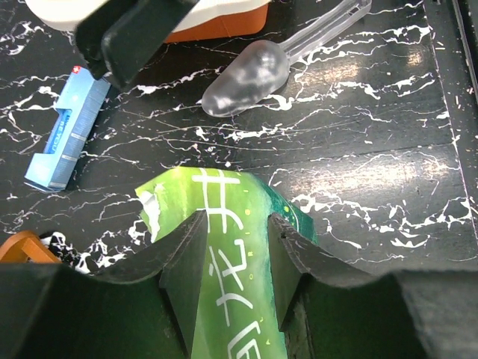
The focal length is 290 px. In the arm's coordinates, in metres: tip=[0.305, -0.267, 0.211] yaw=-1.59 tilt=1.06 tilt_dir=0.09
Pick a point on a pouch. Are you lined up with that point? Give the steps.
Pouch: pixel (231, 247)
Where the gripper would land, going straight down: (247, 223)
Offset right in the image ≈ -0.007 m
Offset up in the image ≈ -0.015 m
Image right, in the arm's axes = (cos(yaw), sin(yaw)) = (cos(-1.59), sin(-1.59)) = (-0.019, -1.000)
Image up, in the arm's axes = (-sin(yaw), cos(yaw)) = (1.000, -0.019)
Move = offset right × image right + offset up × image up = -0.007 × (-0.019, -1.000) + (-0.015) × (1.000, -0.019) = (-0.015, 0.007) m
Goal = tip + move = (0.305, -0.267) + (-0.015, 0.007) = (0.290, -0.260) m
Distance to move = √((-0.015)² + 0.007²) = 0.017 m
Lined up (within 0.02 m)? 0.017 < 0.02, so yes
